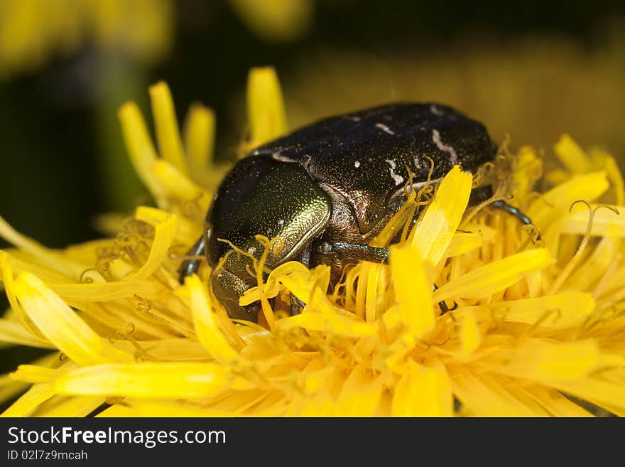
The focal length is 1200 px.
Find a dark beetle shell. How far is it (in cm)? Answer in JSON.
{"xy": [332, 188], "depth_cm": 6.2}
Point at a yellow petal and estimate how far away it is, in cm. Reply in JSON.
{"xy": [146, 380], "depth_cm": 5.5}
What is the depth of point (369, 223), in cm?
6.2
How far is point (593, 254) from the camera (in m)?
0.066
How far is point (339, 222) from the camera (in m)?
0.062
